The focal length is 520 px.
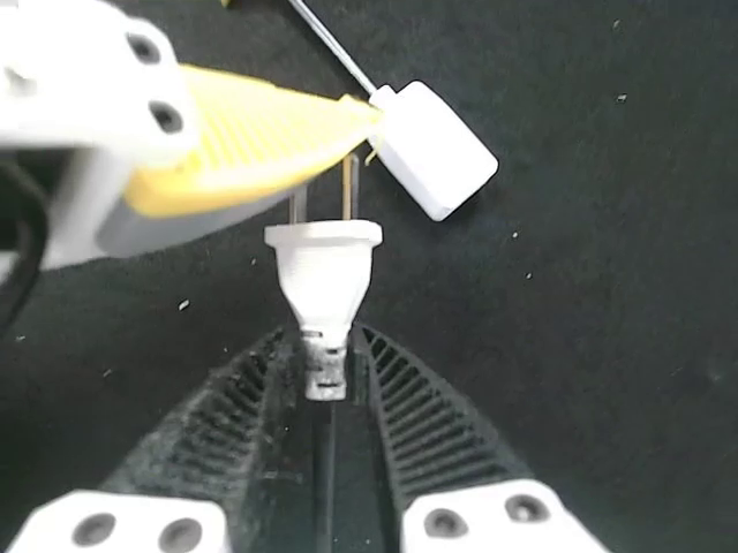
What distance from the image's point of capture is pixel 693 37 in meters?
0.259

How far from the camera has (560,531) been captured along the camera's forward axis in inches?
2.89

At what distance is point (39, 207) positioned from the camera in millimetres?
75

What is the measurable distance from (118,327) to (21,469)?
0.189ft

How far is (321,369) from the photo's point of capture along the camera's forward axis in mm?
123

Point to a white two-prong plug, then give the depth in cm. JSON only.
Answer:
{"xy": [324, 269], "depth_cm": 11.7}

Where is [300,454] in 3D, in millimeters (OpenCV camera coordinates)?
(-23, 69, 196)

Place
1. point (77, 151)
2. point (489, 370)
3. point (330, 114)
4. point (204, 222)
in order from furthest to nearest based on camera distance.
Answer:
point (489, 370) > point (330, 114) > point (204, 222) > point (77, 151)

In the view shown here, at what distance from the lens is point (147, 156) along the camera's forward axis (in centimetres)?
7.2

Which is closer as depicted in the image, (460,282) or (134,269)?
(134,269)

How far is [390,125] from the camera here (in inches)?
8.21

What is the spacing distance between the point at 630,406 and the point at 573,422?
0.027 meters

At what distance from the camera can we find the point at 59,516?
0.073m

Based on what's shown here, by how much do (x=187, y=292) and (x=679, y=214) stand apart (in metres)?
0.219

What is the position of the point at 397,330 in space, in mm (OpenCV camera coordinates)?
(14, 25, 212)

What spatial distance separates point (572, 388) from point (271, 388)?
0.159 metres

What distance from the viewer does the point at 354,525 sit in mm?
197

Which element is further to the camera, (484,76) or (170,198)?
(484,76)
